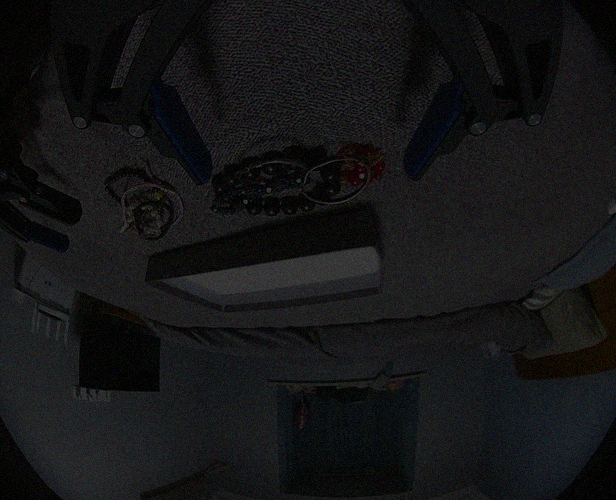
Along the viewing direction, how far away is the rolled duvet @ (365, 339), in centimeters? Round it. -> 78 cm.
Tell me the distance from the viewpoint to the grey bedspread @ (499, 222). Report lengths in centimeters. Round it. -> 24 cm.
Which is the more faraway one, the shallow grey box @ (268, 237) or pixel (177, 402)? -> Pixel (177, 402).
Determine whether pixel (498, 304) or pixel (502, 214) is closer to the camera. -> Pixel (502, 214).
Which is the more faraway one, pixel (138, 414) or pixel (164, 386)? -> Pixel (164, 386).
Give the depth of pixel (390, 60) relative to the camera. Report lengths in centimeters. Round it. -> 9 cm.
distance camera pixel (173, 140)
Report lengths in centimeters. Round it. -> 7 cm.
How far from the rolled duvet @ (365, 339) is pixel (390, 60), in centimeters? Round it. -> 83 cm.
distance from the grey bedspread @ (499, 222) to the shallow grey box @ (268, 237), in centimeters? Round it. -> 29 cm.
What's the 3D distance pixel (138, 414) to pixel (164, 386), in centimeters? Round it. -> 43 cm.
